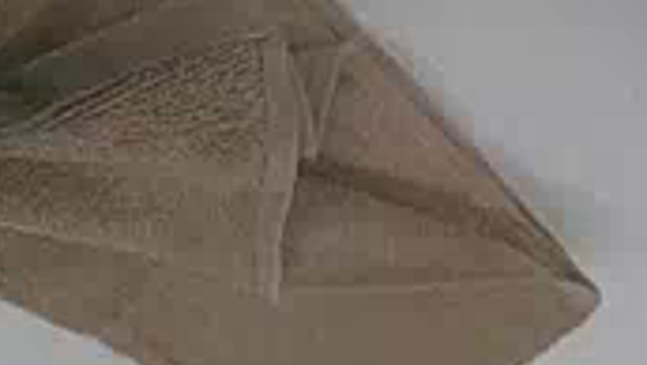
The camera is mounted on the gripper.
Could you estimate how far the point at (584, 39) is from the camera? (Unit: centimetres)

38 centimetres.

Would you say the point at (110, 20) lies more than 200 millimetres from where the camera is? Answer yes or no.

yes

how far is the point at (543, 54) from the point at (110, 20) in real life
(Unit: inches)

Approximately 8 inches.

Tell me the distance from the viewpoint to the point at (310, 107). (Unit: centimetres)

Estimated at 35 centimetres.

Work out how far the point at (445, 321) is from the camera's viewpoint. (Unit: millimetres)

About 411 millimetres.

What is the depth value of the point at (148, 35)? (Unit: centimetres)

I'd estimate 32 centimetres.

